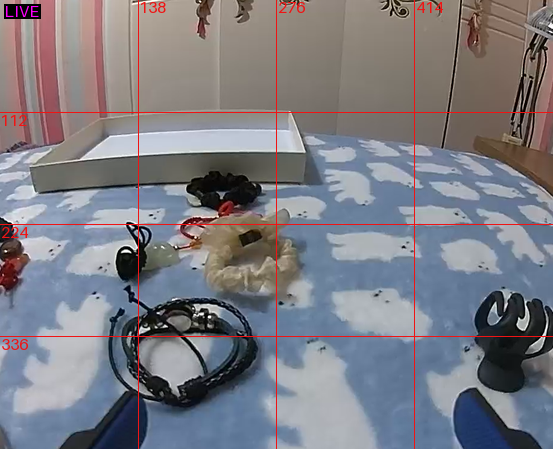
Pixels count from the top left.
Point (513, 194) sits 42 centimeters from the camera.
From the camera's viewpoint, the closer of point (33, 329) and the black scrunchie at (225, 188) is point (33, 329).
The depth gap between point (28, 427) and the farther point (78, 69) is 151 centimeters.
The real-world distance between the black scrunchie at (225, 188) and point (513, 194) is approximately 36 centimeters.
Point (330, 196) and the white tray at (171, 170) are 17 centimeters apart.
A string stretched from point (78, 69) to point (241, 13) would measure 110 centimeters.
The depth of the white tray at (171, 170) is 39 centimeters.
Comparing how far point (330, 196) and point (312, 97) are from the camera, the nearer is point (330, 196).
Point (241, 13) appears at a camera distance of 107 centimeters.
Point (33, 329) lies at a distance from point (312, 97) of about 117 centimeters.
